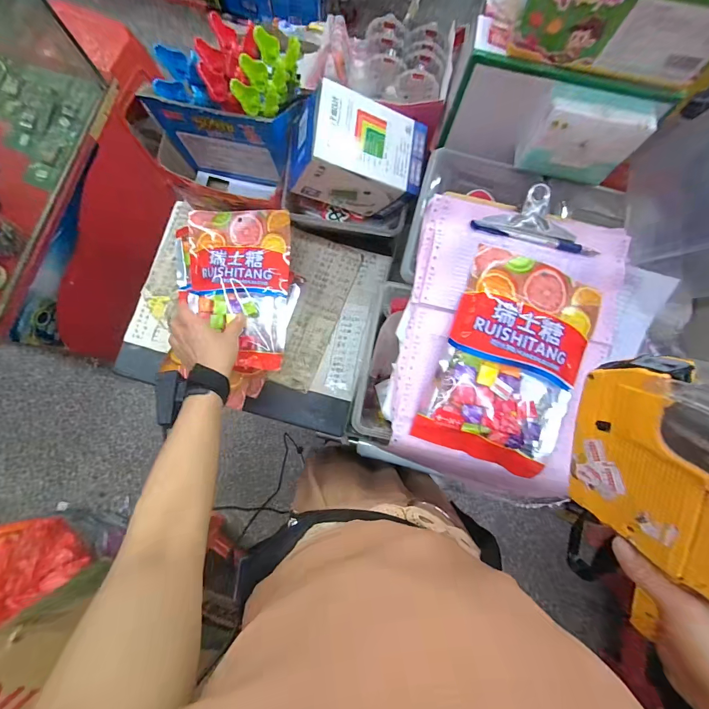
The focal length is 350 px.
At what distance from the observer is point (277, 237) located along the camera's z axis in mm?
545

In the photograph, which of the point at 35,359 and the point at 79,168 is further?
the point at 35,359

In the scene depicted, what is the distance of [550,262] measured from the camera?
16.83 inches

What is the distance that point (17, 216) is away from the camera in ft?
2.480

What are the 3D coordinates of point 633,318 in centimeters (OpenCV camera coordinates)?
(35.3, -4.6, 43.7)

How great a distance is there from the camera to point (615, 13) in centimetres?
32.6

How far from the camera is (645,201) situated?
493 millimetres

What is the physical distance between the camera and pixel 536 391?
407 mm

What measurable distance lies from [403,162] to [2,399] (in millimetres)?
1584

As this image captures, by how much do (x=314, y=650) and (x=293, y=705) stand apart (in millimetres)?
28

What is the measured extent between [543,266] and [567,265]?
3.4cm

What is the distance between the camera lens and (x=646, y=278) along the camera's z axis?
1.404 ft

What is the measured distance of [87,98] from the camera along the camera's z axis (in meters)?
0.809

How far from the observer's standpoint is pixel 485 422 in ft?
1.305

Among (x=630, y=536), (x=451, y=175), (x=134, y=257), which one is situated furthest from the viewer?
(x=134, y=257)

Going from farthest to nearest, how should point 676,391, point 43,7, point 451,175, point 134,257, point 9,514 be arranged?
point 9,514 → point 134,257 → point 43,7 → point 451,175 → point 676,391

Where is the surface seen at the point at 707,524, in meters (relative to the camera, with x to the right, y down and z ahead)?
(0.244, 0.118, 0.239)

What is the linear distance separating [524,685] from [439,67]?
72.9 centimetres

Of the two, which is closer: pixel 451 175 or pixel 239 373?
pixel 451 175

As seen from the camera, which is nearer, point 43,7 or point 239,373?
point 239,373

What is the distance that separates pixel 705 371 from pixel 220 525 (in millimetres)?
1274

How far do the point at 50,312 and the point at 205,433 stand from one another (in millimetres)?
777

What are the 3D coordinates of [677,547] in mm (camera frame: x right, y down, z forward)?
(242, 144, 259)
